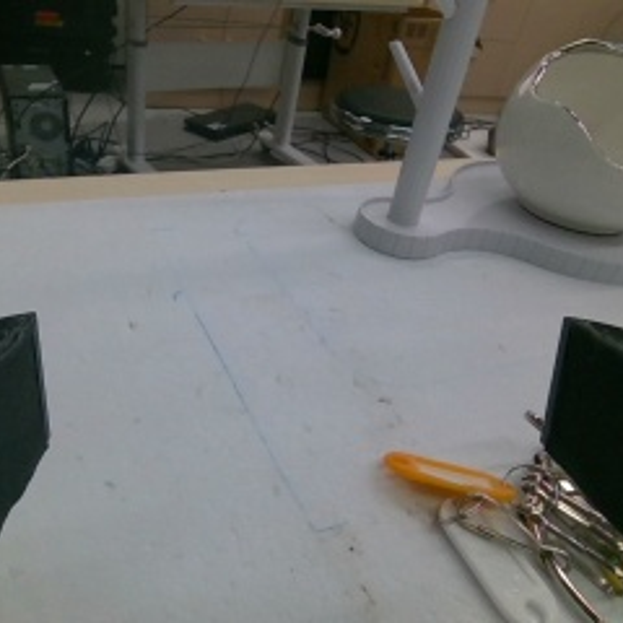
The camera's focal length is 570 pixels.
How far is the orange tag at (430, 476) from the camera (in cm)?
20.3
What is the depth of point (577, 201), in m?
0.354
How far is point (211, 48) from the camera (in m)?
1.799
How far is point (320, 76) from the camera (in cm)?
257.3
